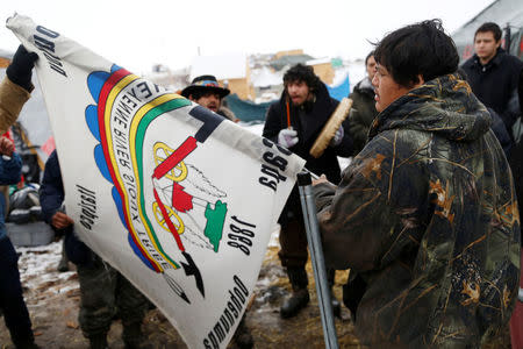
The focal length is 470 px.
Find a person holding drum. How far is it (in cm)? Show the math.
Position in the image: (300, 139)
Edge pixels: (293, 315), (307, 66)
Span in the image = √((307 - 293)² + (315 - 66)²) = 249 px
Actual span ≈ 165.1 cm
Depth = focal length · actual span / span in the image = 470 · 165.1 / 249 = 311.6 cm
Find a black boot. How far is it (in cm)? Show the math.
Position in the image: (296, 293)
Edge pixels: (291, 317), (301, 268)
Span in the image = √((301 - 291)² + (317 - 268)²) = 50 px
Actual span ≈ 35.0 cm
Depth = focal length · actual span / span in the image = 470 · 35.0 / 50 = 329.0 cm
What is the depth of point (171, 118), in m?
1.84
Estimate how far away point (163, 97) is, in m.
1.86
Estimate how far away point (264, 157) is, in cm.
167.3
